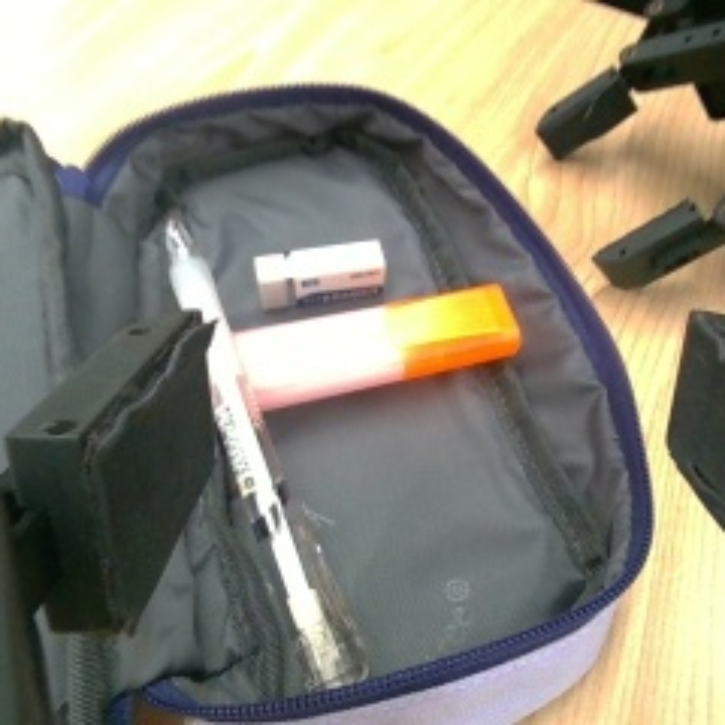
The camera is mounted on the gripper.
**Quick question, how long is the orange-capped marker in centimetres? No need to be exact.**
I'd say 8 cm.

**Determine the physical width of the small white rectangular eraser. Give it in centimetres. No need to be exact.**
Something like 2 cm.

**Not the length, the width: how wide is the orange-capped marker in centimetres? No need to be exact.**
Just about 2 cm.

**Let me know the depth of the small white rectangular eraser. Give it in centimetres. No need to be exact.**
22 cm, roughly.

